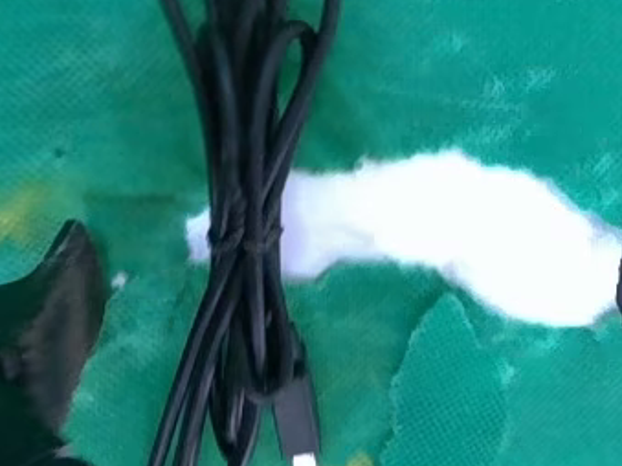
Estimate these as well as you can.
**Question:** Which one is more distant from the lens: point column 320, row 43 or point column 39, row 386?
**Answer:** Of point column 320, row 43 and point column 39, row 386, the camera is farther from point column 320, row 43.

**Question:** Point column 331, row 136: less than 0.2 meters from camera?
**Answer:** yes

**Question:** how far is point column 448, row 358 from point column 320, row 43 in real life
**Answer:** The real-world distance between point column 320, row 43 and point column 448, row 358 is approximately 0.072 meters.

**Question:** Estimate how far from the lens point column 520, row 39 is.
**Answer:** The range from the camera to point column 520, row 39 is 0.159 meters.

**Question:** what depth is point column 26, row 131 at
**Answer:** Measured from the camera, point column 26, row 131 is 0.148 meters away.

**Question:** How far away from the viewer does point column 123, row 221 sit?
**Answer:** The distance between the lens and point column 123, row 221 is 0.155 meters.

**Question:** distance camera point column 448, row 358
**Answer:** From the lens, point column 448, row 358 is about 0.172 meters away.

